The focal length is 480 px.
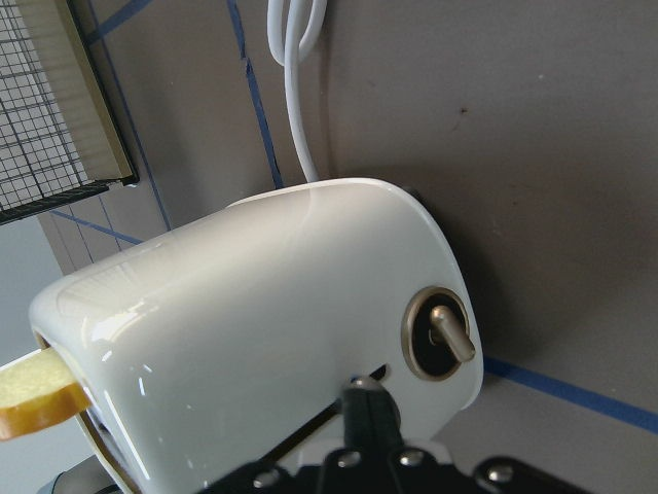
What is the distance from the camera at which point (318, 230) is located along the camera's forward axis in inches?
7.86

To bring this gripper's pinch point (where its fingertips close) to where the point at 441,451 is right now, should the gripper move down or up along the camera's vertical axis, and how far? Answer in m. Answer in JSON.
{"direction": "down", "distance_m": 0.032}

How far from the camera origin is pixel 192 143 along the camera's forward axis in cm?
40.2

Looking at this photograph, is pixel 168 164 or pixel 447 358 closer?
pixel 447 358

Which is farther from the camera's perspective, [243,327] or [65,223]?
[65,223]

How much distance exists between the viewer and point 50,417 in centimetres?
18.9

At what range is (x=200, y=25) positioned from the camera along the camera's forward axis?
320mm

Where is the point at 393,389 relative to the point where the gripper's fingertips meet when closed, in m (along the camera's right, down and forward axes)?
(0.012, -0.002, 0.029)

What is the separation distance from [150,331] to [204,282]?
0.03 m

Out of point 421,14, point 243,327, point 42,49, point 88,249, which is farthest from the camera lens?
point 88,249

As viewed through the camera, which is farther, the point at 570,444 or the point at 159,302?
the point at 570,444

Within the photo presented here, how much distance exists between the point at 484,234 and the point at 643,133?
0.08 metres

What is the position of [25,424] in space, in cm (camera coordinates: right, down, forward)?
(-12.2, 7.1, 18.5)

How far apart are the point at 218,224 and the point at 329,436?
0.11 metres

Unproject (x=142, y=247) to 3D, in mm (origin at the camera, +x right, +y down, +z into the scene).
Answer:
(-100, 2, 247)

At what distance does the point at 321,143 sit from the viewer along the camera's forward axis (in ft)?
0.91

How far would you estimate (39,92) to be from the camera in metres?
0.63

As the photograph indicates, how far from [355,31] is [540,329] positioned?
0.16m

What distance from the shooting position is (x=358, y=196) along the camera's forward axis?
8.77 inches

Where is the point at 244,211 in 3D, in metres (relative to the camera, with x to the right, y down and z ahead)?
(-0.047, -0.017, 0.246)

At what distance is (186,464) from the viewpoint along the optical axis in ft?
0.47

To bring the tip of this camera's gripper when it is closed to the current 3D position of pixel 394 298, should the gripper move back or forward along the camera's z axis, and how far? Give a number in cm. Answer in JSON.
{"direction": "forward", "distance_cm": 3.3}

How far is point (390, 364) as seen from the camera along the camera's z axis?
0.19 meters

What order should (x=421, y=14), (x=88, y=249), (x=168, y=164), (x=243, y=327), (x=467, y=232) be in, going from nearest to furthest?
(x=243, y=327) < (x=421, y=14) < (x=467, y=232) < (x=168, y=164) < (x=88, y=249)

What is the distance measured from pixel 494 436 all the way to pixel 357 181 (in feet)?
0.53

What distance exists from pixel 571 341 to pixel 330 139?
0.16 metres

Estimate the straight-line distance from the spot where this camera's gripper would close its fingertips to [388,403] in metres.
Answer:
0.02
